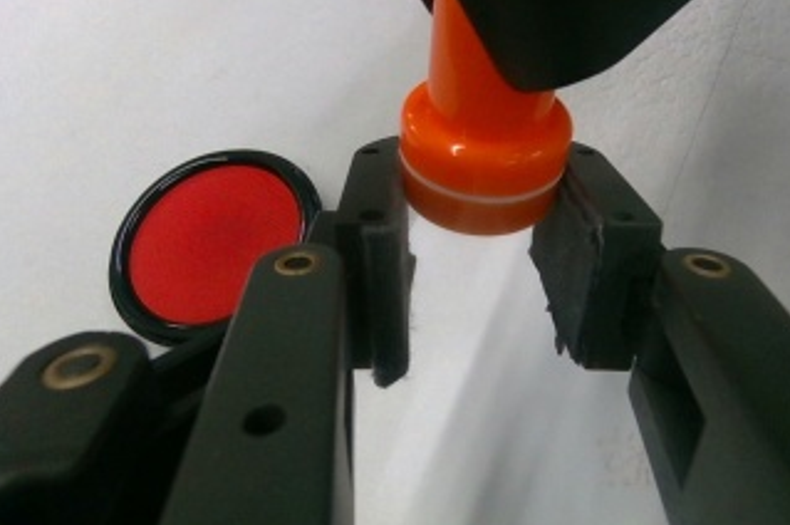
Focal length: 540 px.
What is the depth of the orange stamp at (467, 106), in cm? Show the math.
True size ≈ 2.7 cm
Endpoints: (411, 92), (569, 133)
Size in the image = √((569 - 411)² + (133 - 92)²) = 163 px
Depth = focal length · true size / size in the image = 540 · 2.7 / 163 = 8.9 cm
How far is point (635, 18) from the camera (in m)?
0.063
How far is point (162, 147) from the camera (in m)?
0.205
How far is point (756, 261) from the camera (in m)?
0.156
